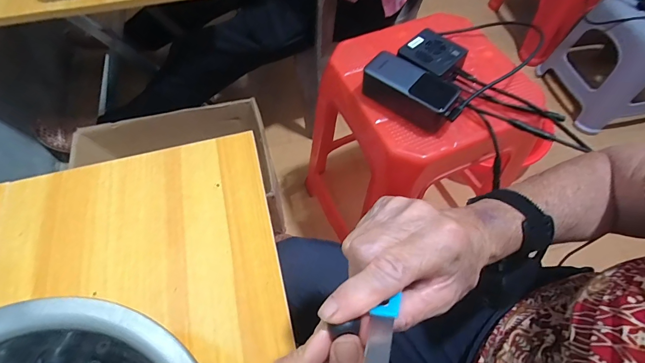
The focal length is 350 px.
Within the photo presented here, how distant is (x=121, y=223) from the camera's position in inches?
15.52

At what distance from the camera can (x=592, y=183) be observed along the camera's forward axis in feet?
1.045

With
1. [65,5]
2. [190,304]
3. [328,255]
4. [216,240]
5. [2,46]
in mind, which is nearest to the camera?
[190,304]

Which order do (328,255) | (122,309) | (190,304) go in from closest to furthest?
1. (122,309)
2. (190,304)
3. (328,255)

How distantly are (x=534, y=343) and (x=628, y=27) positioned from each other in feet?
3.217

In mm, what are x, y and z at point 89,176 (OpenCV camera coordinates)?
(-283, -6, 429)

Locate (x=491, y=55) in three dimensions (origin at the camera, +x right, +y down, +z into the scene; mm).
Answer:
(277, -205, 575)

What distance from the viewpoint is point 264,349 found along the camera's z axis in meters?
0.330

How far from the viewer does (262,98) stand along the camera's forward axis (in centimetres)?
128.3

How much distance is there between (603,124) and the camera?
3.464 ft

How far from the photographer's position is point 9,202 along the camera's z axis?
410 millimetres

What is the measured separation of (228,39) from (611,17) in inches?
38.76

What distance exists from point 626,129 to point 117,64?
1.500m

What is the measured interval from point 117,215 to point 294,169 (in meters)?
0.625

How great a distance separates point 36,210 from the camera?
1.339 ft

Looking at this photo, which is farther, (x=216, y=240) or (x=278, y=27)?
(x=278, y=27)

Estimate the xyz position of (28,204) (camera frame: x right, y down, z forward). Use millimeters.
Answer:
(-343, 27, 410)

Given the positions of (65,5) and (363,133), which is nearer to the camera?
(363,133)

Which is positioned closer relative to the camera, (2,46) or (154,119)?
(154,119)

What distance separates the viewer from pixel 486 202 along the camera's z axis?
1.022 feet

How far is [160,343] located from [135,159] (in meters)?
0.263

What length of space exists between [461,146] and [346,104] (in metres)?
0.187

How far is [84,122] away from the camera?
3.266 feet
